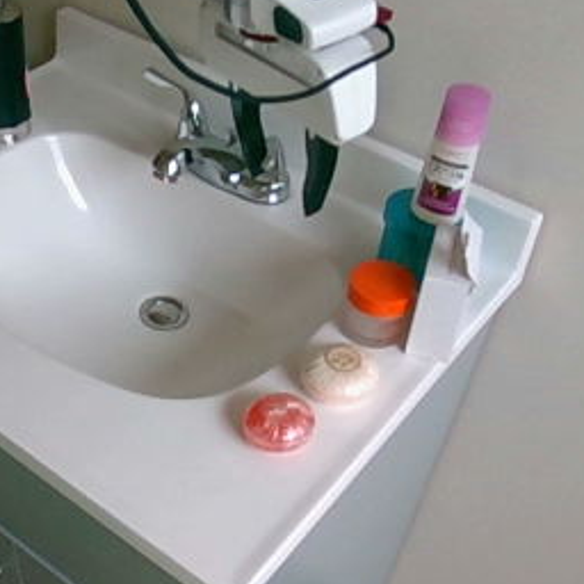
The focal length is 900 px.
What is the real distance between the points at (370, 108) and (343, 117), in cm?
2.7
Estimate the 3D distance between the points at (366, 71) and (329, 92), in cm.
3.1
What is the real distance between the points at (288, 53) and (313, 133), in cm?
6.6
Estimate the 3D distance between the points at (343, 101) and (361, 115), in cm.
2.4
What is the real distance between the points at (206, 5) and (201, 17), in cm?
1.5
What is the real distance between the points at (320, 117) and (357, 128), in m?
0.031
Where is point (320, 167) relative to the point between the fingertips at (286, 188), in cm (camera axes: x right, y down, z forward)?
2.0, -0.4, -7.2
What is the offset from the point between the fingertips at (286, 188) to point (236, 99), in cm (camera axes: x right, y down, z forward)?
-4.7, -7.6, -1.9
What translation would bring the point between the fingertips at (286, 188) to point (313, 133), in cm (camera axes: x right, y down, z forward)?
1.0, -2.6, -9.7
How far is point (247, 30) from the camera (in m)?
0.703
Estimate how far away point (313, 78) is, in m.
0.685
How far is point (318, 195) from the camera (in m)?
0.776
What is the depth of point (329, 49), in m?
0.650
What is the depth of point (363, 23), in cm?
64.8
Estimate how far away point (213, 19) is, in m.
0.766
